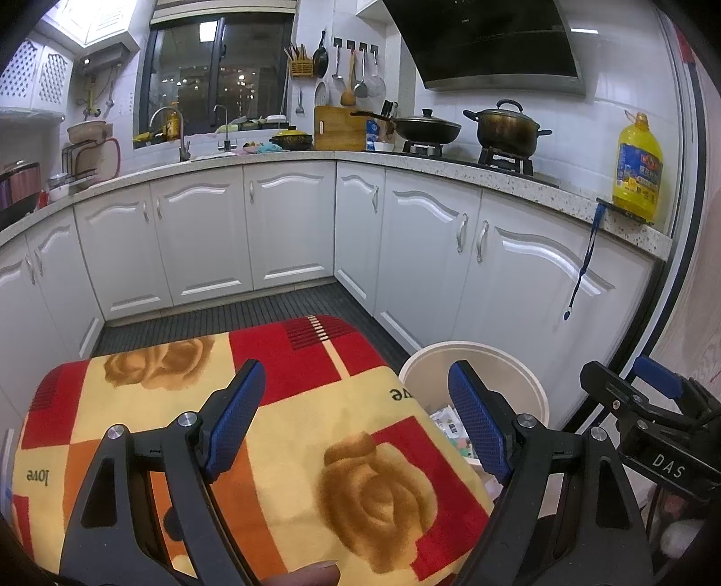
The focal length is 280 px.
[request] Between the blanket at (x=289, y=433) and the surface at (x=261, y=235), which is at greater depth?
[reply] The surface at (x=261, y=235) sits farther back.
[request] Based on this photo, what's the distance between the blanket at (x=289, y=433) and the surface at (x=301, y=157)?
[reply] Around 1.24 m.
[request] The surface at (x=171, y=345) is it farther from camera than the surface at (x=330, y=125)?
[reply] No
[request] Could you estimate how far the surface at (x=254, y=295) is from the camera?
[reply] Close to 1.44 m.
[request] Estimate depth: the surface at (x=301, y=157).
[reply] Roughly 1.19 m from the viewpoint.
[request] For this image, determine the depth of the surface at (x=268, y=194).
[reply] About 1.22 m.
